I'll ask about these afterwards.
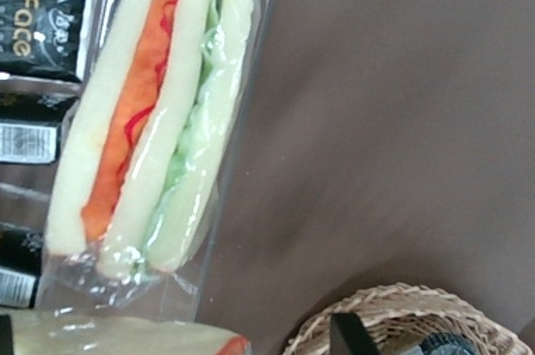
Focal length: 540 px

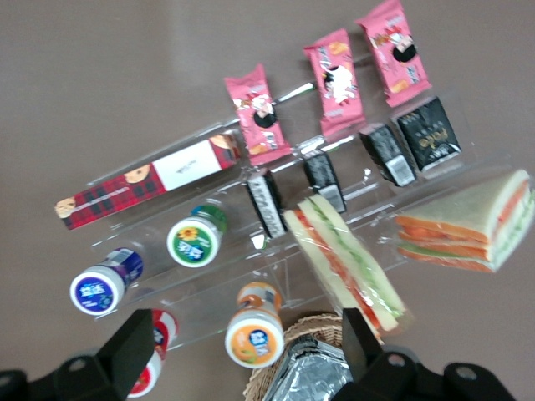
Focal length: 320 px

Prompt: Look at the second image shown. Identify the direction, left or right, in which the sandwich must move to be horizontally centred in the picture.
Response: Left.

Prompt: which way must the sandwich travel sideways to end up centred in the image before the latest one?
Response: Right.

